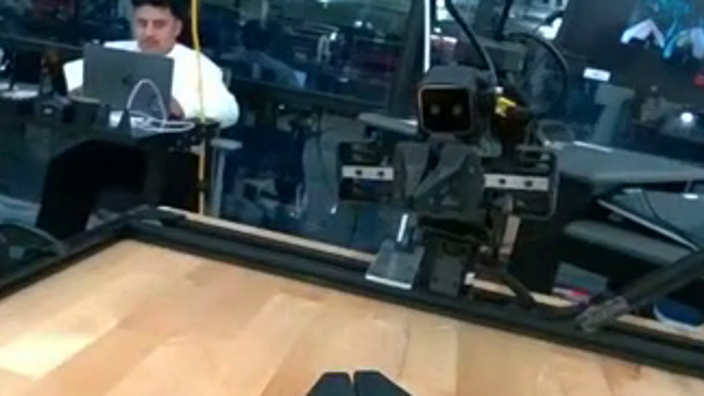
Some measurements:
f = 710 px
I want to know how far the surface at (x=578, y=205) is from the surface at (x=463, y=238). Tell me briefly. Just about 422 mm.
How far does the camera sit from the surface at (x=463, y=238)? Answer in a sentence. I'd say 761 mm.
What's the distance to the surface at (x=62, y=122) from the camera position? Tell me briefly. Around 2037 mm.
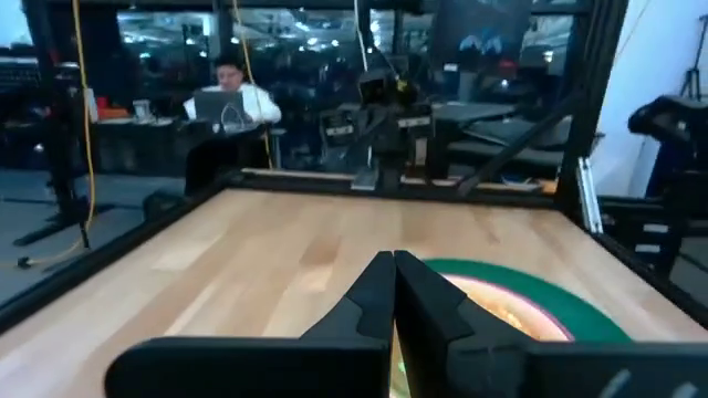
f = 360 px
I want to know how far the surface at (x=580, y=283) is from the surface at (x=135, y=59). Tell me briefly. Just about 3927 mm.
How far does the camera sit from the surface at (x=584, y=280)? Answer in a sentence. I'd say 470 mm.
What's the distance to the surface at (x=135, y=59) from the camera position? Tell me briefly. Around 3274 mm.
